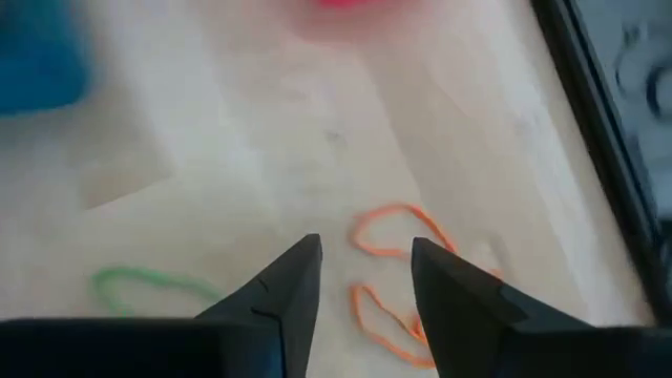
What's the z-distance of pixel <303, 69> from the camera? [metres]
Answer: 0.219
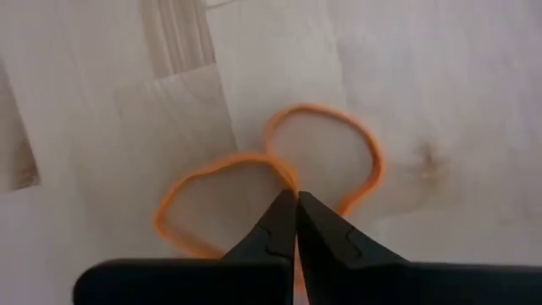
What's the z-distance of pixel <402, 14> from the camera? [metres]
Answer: 0.101
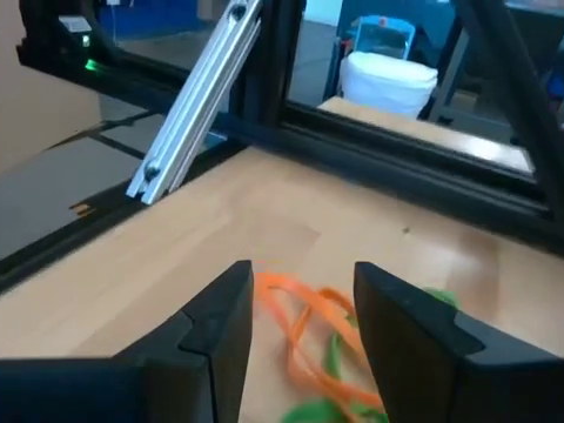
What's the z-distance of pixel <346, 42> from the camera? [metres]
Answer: 2.152
